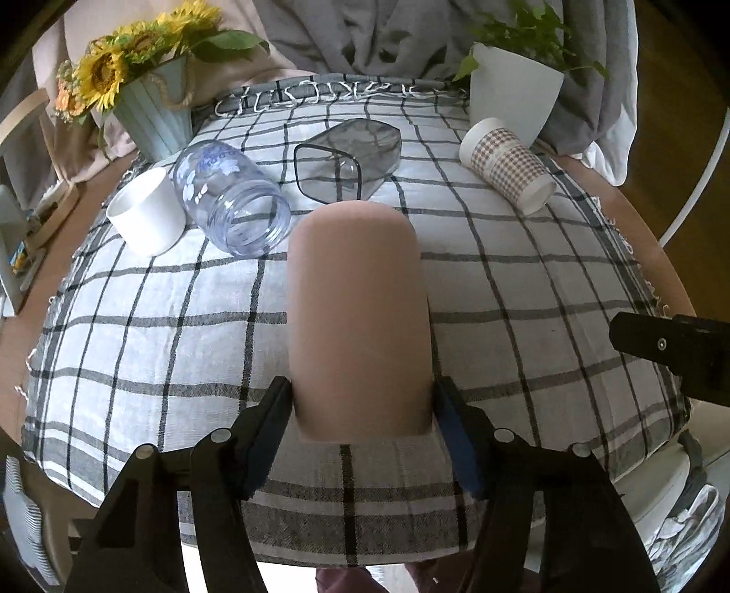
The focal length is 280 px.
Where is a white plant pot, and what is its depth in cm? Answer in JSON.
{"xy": [513, 98], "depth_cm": 25.4}
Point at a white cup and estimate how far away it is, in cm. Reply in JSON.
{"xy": [146, 217], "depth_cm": 17.2}
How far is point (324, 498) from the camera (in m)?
0.12
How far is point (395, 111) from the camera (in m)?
0.38
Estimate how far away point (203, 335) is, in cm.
17.0
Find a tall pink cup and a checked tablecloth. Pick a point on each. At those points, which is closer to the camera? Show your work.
Tall pink cup: pixel (358, 315), depth ≈ 10.3 cm
Checked tablecloth: pixel (525, 319), depth ≈ 17.7 cm
Depths: 10.3 < 17.7
Answer: tall pink cup
